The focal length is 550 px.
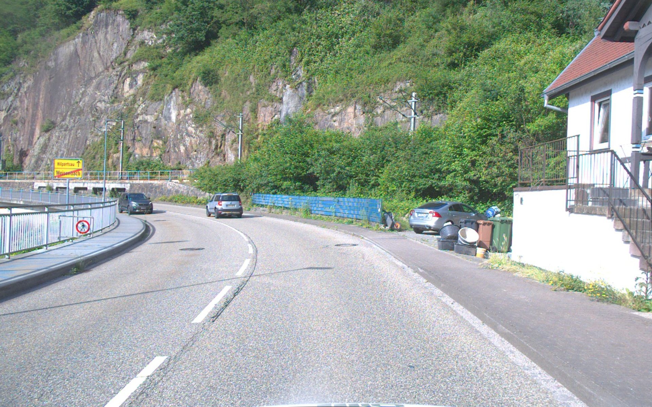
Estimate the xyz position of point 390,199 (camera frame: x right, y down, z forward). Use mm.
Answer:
(3696, -34, 34271)

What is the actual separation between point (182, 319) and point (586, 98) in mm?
13201

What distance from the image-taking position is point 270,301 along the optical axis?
8.21 metres

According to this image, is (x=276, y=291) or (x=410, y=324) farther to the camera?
(x=276, y=291)

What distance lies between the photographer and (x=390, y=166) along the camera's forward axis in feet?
117

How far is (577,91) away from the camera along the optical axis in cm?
1619

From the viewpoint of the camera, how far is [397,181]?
1362 inches

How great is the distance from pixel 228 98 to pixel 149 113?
53.1 ft

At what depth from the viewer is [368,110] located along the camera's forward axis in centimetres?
5387

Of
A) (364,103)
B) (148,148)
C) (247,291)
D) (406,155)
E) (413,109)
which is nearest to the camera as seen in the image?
(247,291)

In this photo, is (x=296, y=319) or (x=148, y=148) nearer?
(x=296, y=319)

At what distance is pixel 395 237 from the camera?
813 inches

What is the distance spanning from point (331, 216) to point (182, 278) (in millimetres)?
20068

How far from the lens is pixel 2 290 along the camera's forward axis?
31.1 feet

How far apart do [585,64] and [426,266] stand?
854cm

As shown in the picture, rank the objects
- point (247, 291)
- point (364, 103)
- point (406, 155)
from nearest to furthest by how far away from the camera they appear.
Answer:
1. point (247, 291)
2. point (406, 155)
3. point (364, 103)

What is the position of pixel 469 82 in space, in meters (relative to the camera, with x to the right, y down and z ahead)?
(12.30, -10.00, 48.86)

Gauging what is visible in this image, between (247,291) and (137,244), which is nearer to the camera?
(247,291)

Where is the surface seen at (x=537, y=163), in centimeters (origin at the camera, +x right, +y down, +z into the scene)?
(954, -160, 2537)

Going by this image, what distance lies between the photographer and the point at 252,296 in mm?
8886

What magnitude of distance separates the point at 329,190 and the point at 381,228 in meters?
14.2

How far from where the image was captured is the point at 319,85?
61845 millimetres

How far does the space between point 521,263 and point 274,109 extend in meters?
53.3
